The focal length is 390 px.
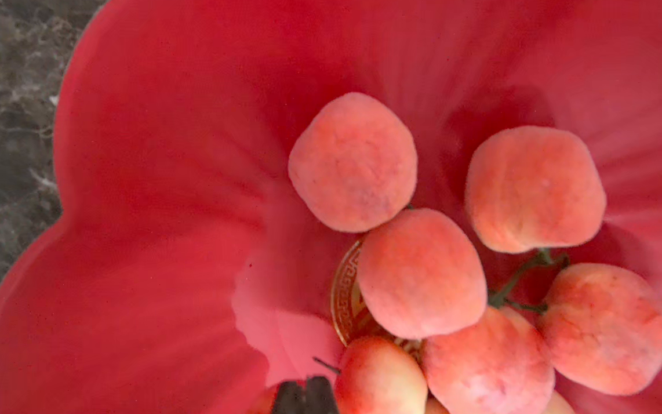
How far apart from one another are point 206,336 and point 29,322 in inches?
2.34

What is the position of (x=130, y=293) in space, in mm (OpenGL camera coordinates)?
(-64, -25, -122)

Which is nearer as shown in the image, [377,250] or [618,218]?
[377,250]

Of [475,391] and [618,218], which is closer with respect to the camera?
[475,391]

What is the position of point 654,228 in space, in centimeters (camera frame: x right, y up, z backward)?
(11.6, -0.7, -15.0)

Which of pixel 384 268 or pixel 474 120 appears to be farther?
pixel 474 120

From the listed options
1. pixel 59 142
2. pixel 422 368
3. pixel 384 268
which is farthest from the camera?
pixel 422 368

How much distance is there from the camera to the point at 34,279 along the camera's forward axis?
0.320 ft

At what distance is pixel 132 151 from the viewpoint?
4.07 inches

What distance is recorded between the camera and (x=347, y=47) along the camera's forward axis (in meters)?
0.123

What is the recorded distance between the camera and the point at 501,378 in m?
0.131

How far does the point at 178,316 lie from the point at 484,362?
10.3 cm

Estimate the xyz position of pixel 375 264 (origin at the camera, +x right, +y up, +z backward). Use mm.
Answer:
(14, -17, -130)

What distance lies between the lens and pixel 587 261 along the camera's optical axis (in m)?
0.166

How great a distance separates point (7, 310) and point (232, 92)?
3.19 inches

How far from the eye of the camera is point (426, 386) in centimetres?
14.4

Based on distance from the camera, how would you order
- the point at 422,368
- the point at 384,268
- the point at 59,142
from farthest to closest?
the point at 422,368 → the point at 384,268 → the point at 59,142

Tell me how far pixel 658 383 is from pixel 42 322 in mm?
210

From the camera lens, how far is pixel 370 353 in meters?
0.144

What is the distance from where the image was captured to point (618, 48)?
0.125 meters

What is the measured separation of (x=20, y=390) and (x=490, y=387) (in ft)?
0.452

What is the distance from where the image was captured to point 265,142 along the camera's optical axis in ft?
0.449

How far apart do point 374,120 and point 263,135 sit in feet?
0.136
